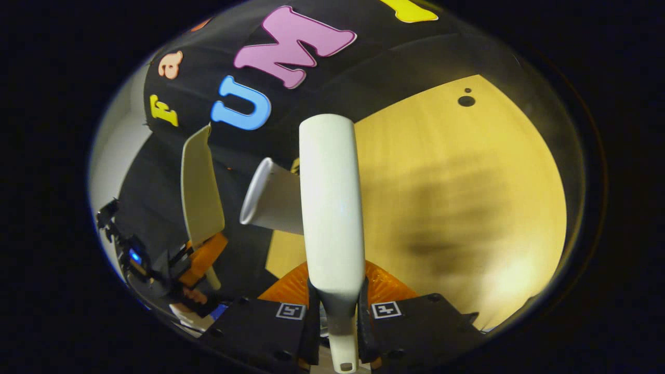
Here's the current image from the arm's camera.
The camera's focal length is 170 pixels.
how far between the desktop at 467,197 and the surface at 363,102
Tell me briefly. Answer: The distance from the desktop at 467,197 to the surface at 363,102 is 554 millimeters.
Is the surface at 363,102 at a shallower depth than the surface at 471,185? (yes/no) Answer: No
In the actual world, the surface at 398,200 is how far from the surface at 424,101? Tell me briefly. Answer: From the surface at 398,200 to the surface at 424,101 it is 403 millimeters.
